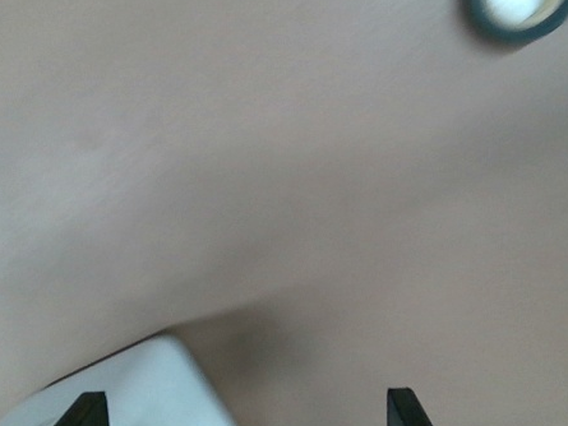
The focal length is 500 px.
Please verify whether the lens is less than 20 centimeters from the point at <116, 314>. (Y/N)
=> N
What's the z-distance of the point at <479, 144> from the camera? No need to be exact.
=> 28 centimeters
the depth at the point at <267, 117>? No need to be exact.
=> 29 centimeters
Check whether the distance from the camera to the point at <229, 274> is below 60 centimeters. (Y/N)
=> Y
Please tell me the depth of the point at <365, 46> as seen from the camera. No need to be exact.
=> 27 centimeters
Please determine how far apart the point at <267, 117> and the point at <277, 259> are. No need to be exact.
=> 9 centimeters
